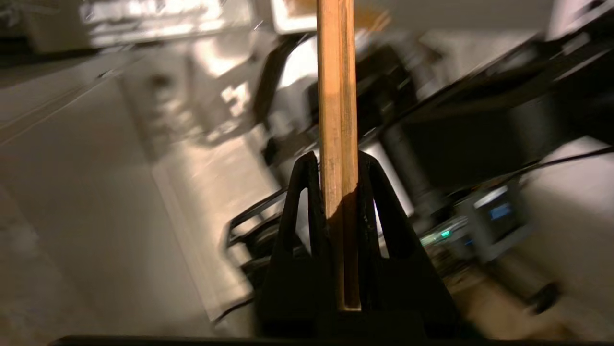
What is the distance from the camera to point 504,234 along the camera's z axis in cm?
51.1

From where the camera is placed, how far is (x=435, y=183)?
457mm

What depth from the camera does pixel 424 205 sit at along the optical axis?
50.7cm

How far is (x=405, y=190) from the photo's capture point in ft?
1.621

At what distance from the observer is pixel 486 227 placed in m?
0.499

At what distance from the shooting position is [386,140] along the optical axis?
1.566 ft
